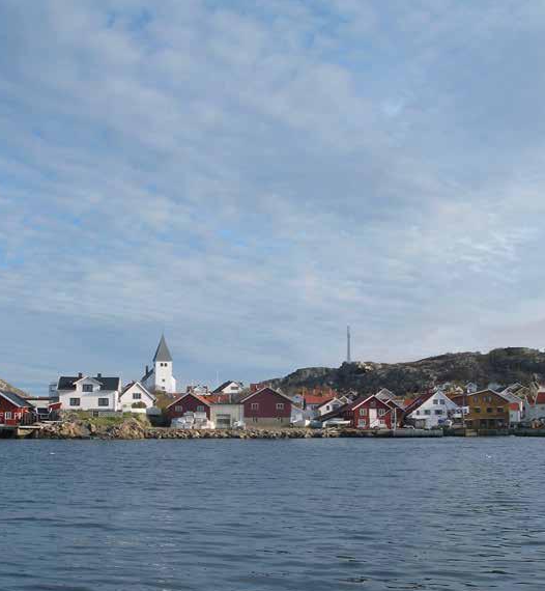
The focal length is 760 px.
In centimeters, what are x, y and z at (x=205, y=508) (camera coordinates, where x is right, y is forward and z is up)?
(-208, 2361, -662)

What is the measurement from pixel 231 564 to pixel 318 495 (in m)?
13.0

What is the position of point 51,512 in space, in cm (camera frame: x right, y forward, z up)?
(-653, 2233, -642)

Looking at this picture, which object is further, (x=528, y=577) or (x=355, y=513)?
(x=355, y=513)

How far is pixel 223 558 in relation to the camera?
1568 cm

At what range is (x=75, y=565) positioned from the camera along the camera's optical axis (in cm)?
1490

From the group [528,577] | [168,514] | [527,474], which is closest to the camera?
[528,577]

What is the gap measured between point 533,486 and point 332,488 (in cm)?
864

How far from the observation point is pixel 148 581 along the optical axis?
1367 cm

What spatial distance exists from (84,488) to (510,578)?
19.3 metres

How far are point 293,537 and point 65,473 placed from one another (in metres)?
22.0

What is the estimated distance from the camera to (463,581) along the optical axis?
13746mm

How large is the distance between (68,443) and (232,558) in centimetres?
6243

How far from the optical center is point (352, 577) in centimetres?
1403

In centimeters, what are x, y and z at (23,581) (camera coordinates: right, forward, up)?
(-450, 1366, -516)

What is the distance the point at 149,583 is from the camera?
44.3ft

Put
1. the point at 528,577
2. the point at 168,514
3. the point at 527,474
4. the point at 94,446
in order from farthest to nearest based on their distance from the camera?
the point at 94,446 > the point at 527,474 > the point at 168,514 > the point at 528,577

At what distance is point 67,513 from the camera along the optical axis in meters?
22.1

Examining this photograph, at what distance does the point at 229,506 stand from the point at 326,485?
8.13 meters

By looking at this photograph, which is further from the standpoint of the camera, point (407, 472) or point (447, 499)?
point (407, 472)

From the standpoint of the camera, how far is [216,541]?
1765cm

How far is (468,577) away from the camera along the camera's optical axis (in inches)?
554

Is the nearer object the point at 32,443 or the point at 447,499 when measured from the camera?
the point at 447,499
